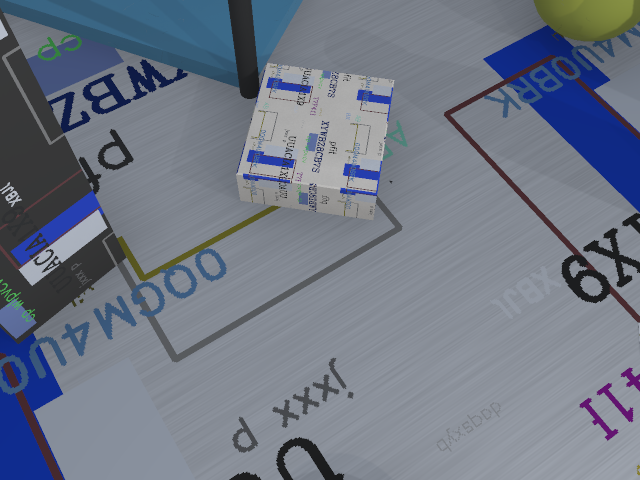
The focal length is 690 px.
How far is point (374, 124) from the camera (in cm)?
39.2
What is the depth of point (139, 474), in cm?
32.5
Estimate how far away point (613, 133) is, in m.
0.426
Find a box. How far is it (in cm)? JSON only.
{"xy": [316, 141], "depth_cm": 38.5}
